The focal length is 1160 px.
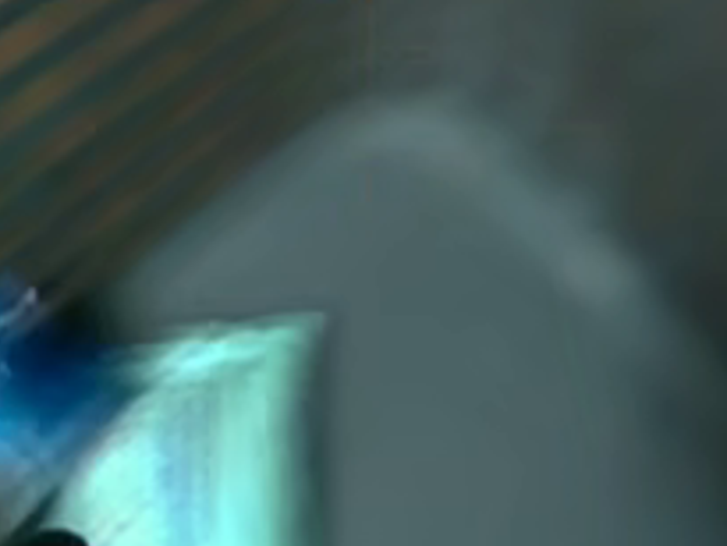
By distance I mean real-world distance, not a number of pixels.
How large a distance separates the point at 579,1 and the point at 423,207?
0.384ft

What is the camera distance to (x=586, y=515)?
389 millimetres

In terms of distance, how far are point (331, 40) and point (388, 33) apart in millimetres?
22

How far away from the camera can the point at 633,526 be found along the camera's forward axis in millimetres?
387

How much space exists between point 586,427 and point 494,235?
0.256 ft

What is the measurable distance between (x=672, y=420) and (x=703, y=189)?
91 millimetres

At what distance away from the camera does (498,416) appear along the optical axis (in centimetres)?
40.3

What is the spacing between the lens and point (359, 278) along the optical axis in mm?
423

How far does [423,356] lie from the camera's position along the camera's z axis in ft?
1.350

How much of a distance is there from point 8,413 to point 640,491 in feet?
0.665

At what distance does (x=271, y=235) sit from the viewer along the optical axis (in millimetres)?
429

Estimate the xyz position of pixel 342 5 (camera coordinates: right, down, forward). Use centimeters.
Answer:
(-0.6, -9.0, 38.8)

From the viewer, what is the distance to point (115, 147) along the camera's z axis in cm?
36.1

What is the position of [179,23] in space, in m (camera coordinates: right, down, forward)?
(-0.051, -0.072, 0.339)

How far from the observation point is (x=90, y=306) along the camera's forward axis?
0.415 m

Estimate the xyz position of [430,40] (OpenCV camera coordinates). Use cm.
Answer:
(2.5, -8.3, 41.1)

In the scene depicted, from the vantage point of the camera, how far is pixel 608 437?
1.303ft

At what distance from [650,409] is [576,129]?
0.334ft
